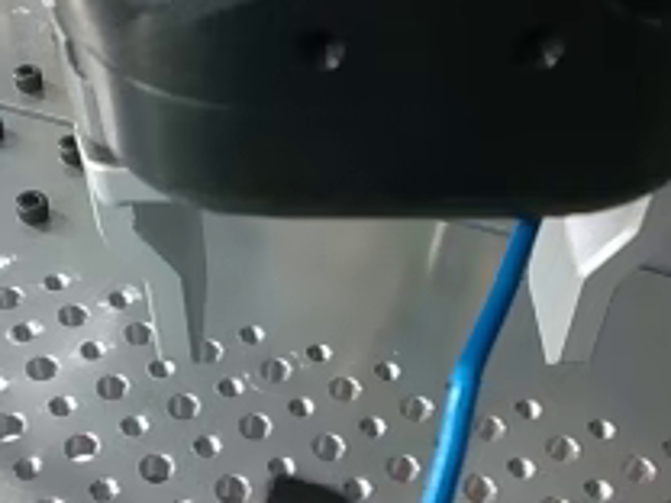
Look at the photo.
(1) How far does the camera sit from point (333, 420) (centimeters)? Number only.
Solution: 26.1
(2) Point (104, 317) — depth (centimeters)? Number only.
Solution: 27.6
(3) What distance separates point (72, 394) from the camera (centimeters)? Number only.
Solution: 25.7
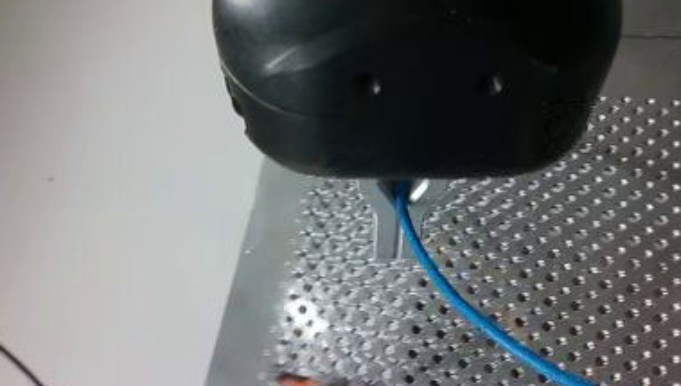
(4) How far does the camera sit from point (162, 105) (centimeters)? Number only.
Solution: 59.9
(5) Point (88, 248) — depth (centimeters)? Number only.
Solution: 54.4
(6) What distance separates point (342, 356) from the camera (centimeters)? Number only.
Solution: 44.8
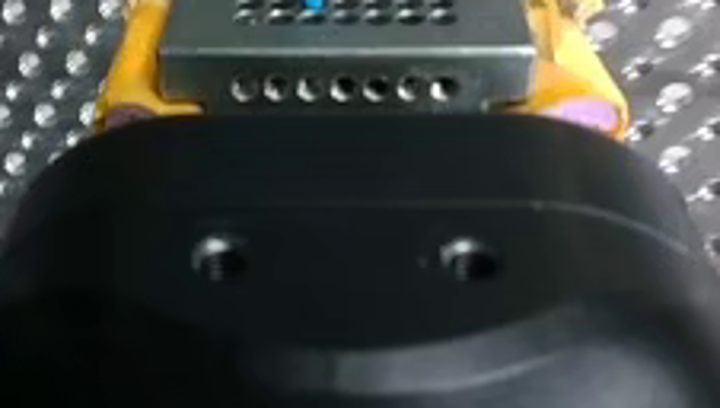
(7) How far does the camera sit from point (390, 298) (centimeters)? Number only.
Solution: 7.5
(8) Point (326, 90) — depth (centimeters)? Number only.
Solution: 12.0
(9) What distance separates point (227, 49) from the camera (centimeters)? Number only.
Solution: 11.7
